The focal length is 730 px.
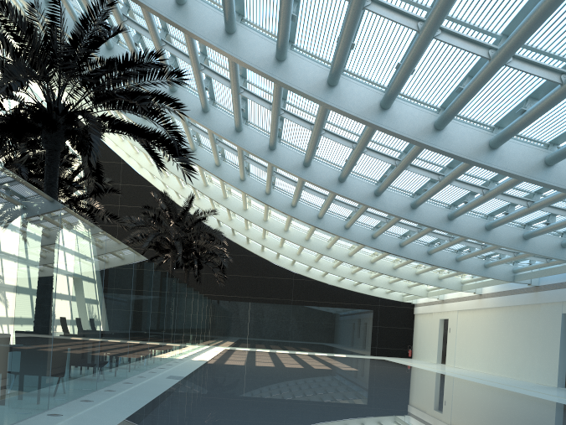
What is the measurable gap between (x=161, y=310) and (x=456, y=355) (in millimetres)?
18357

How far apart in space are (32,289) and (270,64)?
615 centimetres

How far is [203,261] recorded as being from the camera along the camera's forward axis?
1558 inches

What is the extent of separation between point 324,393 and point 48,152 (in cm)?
717

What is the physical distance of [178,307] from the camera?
23.8 m

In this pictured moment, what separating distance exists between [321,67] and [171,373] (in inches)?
336

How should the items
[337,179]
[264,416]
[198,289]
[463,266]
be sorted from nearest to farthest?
[264,416], [337,179], [463,266], [198,289]

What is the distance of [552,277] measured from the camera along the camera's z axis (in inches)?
925

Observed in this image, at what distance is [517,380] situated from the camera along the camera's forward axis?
25.1 metres

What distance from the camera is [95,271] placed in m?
11.4

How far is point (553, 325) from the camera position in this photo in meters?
22.9

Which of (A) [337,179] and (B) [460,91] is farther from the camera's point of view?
(A) [337,179]

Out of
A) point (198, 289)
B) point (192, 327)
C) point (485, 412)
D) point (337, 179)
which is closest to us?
point (485, 412)

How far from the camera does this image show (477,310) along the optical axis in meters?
31.0

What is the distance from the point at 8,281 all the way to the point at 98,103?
5.56m

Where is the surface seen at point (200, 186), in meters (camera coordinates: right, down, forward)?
(-3.45, -1.05, 30.81)

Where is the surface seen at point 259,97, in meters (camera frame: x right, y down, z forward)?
(-0.50, -2.36, 15.82)

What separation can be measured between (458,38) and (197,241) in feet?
75.4

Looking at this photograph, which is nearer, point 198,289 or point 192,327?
point 192,327

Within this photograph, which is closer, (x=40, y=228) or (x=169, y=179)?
(x=40, y=228)

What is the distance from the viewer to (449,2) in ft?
28.6

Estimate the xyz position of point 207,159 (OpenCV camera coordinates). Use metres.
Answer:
(-2.54, -1.72, 24.80)

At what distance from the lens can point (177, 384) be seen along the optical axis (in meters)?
14.6
